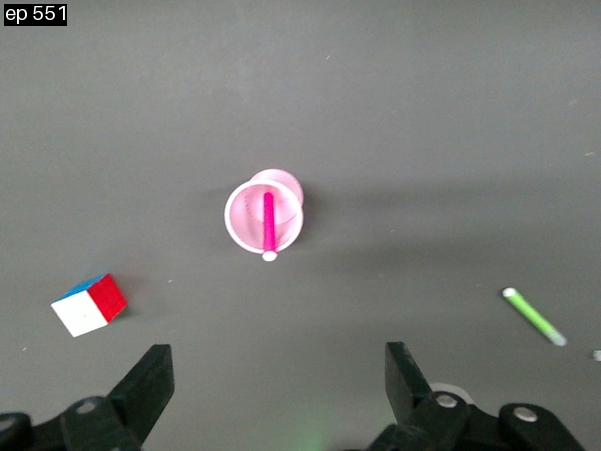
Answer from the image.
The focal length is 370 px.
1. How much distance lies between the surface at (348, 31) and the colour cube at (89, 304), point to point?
Looks like 50.8 centimeters.
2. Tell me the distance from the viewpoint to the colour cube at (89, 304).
Roughly 51.5 centimeters from the viewpoint.
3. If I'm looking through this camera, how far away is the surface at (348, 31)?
Approximately 44.5 centimeters.
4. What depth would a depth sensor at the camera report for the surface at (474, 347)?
Maybe 57.7 centimeters.
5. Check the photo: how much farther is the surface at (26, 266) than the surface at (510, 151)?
Around 8.5 centimeters deeper.
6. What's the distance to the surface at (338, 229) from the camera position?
That's 52.6 centimeters.
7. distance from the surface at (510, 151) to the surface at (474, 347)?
roughly 30.7 centimeters
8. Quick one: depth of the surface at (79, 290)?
52.5 centimeters from the camera.
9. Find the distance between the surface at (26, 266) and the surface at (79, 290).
About 12.0 centimeters, straight-line.
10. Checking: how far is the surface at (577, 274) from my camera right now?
The camera is 53.1 centimeters from the surface at (577, 274).
